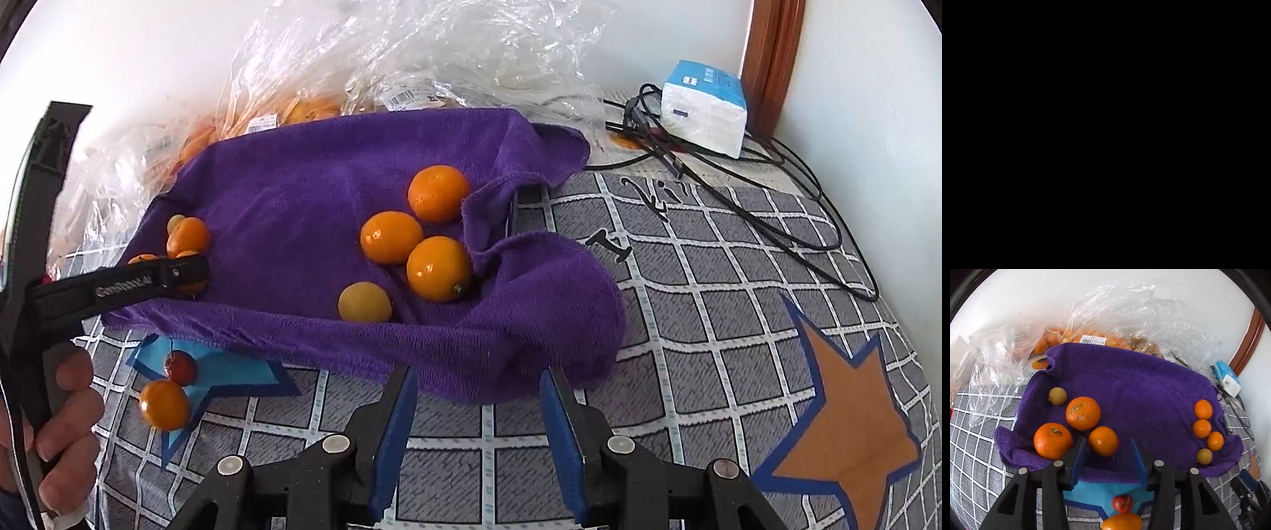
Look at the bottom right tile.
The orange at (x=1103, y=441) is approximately 28 mm in width.
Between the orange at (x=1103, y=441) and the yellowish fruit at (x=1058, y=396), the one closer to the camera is the orange.
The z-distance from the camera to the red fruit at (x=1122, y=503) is 97 mm.
